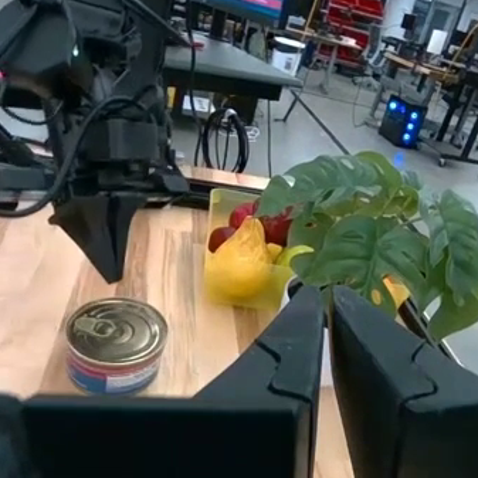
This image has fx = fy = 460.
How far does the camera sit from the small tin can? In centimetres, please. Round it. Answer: 38
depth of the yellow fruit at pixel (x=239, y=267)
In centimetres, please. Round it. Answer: 52
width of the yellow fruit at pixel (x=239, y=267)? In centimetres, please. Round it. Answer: 7
